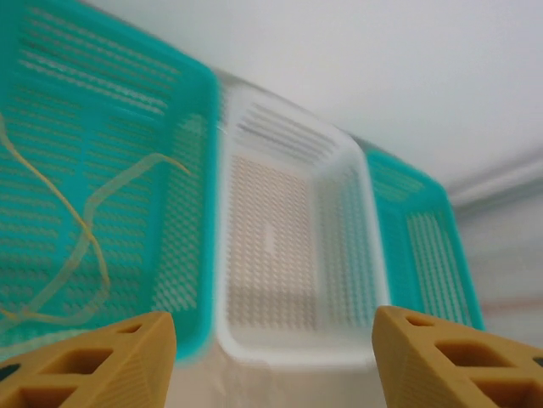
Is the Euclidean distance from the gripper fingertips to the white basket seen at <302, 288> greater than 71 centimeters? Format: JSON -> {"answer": false}
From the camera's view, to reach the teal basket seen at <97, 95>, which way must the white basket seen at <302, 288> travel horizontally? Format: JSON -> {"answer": "left"}
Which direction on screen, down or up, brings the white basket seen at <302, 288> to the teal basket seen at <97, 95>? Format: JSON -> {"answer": "up"}
